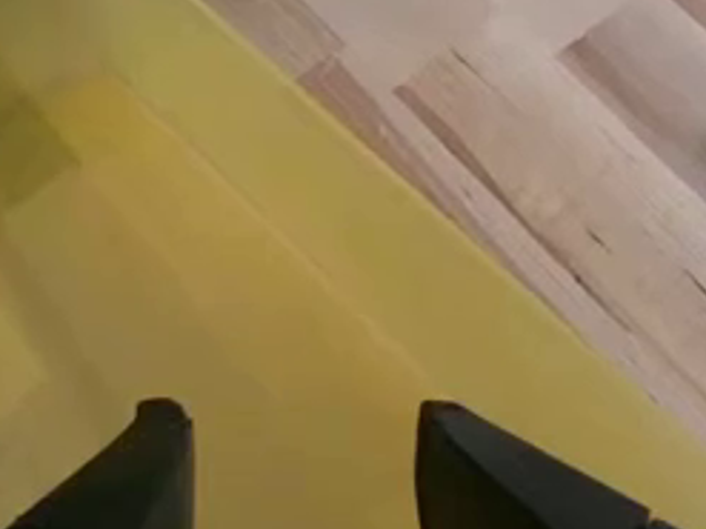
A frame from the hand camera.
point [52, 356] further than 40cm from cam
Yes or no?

no

